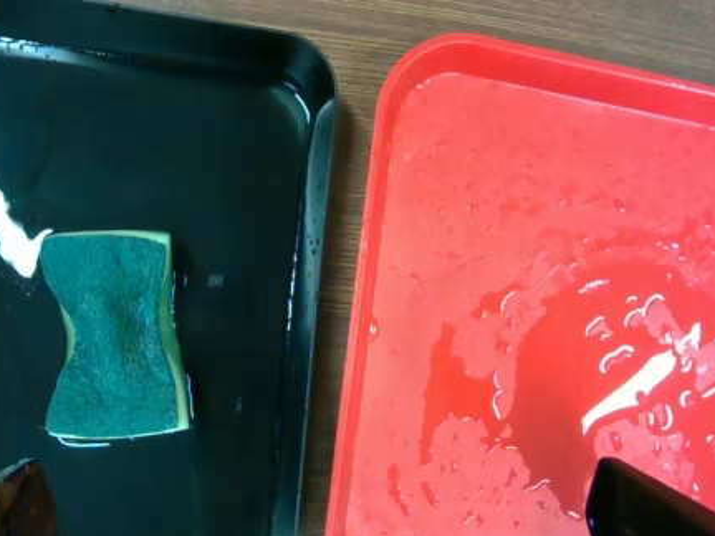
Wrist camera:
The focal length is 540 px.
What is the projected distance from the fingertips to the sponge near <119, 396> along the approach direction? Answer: 114 mm in the pointing direction.
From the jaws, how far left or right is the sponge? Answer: Estimate: 85 mm to the left.
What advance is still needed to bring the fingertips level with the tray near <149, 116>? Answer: Close to 195 mm.
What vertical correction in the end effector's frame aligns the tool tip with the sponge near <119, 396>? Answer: Move 64 mm down.
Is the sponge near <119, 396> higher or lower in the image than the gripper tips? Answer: The sponge near <119, 396> is higher in the image.
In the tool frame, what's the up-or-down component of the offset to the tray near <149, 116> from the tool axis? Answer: 38 mm up in the wrist view.
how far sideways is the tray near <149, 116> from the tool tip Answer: About 82 mm to the left, I think.
